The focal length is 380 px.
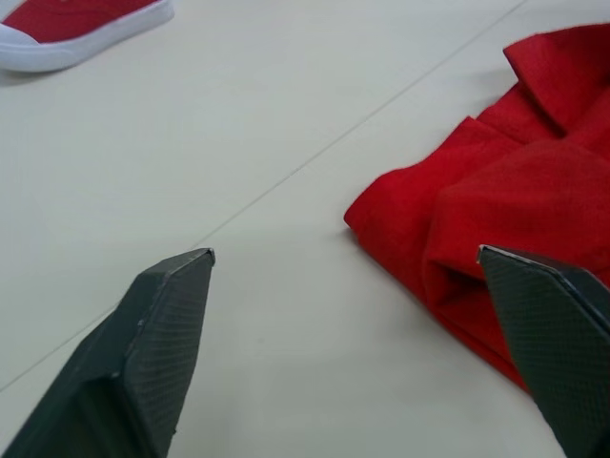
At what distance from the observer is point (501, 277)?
3.49 inches

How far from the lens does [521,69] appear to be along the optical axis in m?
0.20

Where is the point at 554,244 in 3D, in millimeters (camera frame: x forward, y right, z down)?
(119, 80, 5)

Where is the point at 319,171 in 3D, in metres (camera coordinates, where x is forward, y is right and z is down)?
(0.197, 0.008, -0.030)

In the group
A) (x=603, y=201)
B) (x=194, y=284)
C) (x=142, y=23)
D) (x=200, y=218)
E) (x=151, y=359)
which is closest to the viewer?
(x=151, y=359)

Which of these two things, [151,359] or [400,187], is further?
[400,187]

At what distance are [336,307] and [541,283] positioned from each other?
79 mm

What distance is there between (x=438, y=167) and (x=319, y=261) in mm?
75

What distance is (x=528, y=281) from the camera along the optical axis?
0.08 meters

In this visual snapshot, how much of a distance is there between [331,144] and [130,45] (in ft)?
0.80

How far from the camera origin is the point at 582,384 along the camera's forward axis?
64 mm

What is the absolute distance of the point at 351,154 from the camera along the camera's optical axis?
0.20 meters

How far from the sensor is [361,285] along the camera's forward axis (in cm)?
14.8

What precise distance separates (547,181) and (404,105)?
115 millimetres

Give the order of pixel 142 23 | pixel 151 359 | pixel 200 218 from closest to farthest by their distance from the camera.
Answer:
pixel 151 359 → pixel 200 218 → pixel 142 23

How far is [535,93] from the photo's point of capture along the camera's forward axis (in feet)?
0.65

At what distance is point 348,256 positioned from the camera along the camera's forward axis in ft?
0.52

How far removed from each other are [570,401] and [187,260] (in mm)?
80

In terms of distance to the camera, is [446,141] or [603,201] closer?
[603,201]

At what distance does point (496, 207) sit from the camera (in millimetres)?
126

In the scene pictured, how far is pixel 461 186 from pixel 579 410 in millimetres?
85

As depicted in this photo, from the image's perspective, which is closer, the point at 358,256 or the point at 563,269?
the point at 563,269

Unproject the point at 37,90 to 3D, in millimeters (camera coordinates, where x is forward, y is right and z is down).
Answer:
(302, -218, -113)
